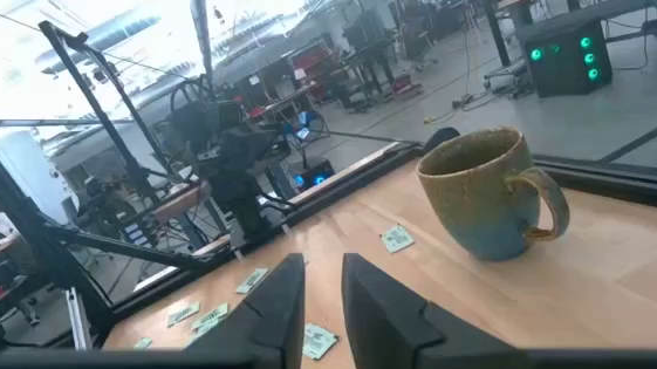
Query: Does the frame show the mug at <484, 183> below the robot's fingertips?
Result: No.
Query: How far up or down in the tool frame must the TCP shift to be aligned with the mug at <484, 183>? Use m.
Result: 0.039 m down.
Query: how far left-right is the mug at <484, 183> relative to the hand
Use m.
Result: 0.158 m to the right.
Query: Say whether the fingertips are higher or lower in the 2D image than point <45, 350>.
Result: Higher.
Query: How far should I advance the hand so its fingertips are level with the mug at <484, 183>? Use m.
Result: Approximately 0.226 m.
